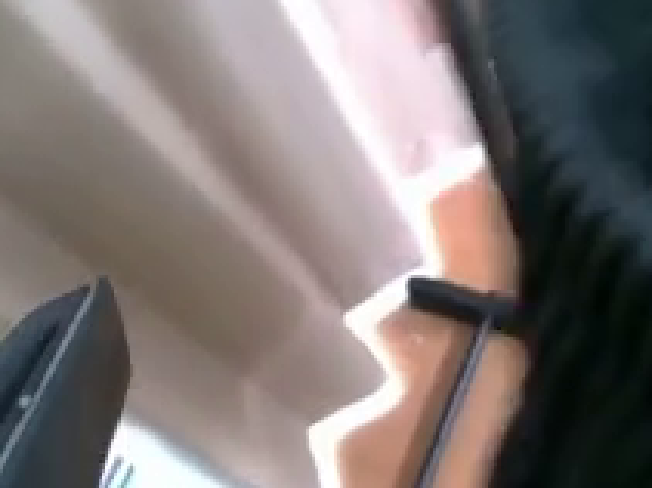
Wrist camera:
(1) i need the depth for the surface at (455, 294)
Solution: Approx. 52.1 in.
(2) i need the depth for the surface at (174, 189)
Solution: Approx. 32.6 in.
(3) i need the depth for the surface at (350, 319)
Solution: Approx. 48.3 in.
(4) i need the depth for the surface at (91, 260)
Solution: Approx. 31.1 in.
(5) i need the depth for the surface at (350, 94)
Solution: Approx. 39.8 in.
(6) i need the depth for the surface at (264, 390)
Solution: Approx. 43.7 in.
